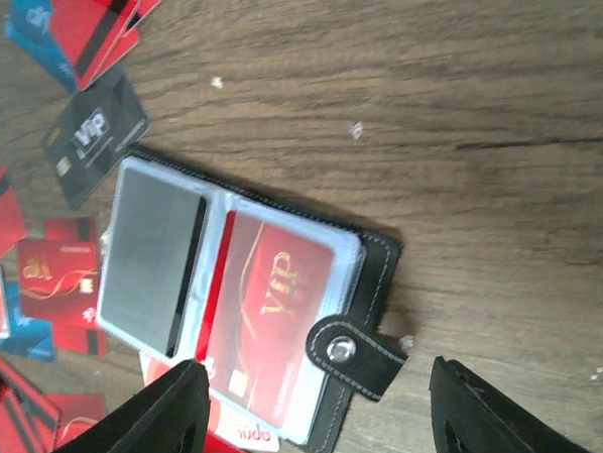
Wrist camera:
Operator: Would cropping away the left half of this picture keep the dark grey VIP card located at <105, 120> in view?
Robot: No.
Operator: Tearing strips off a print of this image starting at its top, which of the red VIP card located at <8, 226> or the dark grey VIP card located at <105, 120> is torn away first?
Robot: The dark grey VIP card.
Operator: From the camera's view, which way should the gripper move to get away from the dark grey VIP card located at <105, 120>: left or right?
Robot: Right.
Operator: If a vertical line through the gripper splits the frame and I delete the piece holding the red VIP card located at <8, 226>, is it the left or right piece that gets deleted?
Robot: Left.
